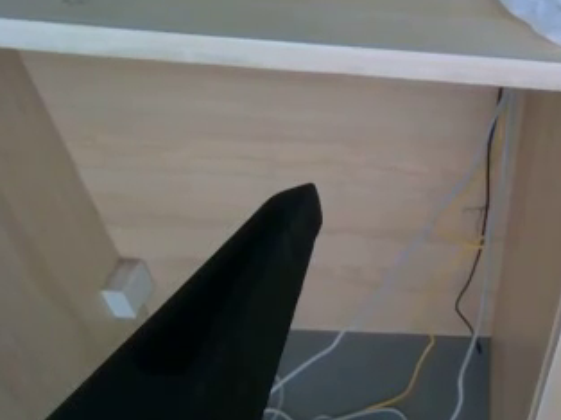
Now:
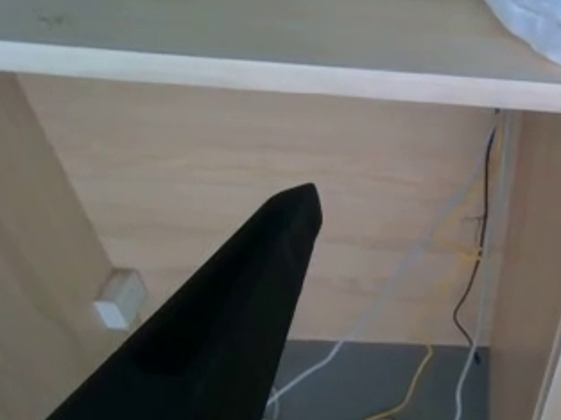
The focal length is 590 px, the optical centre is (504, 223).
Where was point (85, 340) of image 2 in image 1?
[93, 329]
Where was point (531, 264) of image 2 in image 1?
[532, 249]
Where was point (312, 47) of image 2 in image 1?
[322, 28]
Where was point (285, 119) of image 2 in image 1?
[290, 109]
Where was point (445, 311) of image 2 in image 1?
[447, 301]
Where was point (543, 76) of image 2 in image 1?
[544, 55]
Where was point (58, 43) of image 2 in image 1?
[80, 24]
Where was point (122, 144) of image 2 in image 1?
[130, 134]
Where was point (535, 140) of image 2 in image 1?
[535, 128]
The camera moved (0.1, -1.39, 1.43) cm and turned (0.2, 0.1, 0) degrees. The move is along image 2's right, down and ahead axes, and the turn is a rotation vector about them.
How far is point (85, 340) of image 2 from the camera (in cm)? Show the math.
Match in image 1: (93, 329)
Lens distortion: small
Corrected for the turn = (93, 329) rotated by (-0.2, -0.1, 0) degrees = (91, 331)
Disparity in y = 331 - 340 = -9 px, too small to triangulate
Depth ≈ 100.5 cm
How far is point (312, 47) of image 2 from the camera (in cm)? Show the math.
Match in image 1: (322, 28)
Lens distortion: small
Corrected for the turn = (322, 28) rotated by (-0.2, -0.1, 0) degrees = (321, 30)
Disparity in y = 30 - 47 = -17 px
Pixels from centre = 30 - 223 = -193 px
Depth = (focal length * move down - pixels from centre * move ahead) / disparity = (590 * (-1.39) - (-193) * 1.43) / (-17) = (-820.1 - (-275.99)) / (-17) = -544.11 / (-17) = 32.0 cm
